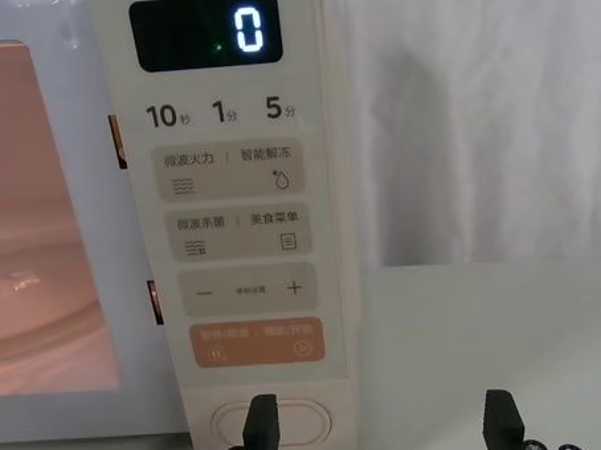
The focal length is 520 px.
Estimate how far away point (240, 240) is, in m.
0.22
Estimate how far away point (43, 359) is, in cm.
31.4
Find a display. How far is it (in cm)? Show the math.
Position in the image: (212, 32)
Opposite edges: (134, 37), (278, 26)
Size in pixels = √((278 - 134)² + (37 - 26)²) = 144 px
Real size ≈ 5.2 cm
Distance from the camera = focal length × real size / size in pixels = 520 × 5.2 / 144 = 18.8 cm
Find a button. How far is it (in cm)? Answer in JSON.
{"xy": [302, 417], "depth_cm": 25.2}
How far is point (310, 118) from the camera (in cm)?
20.0
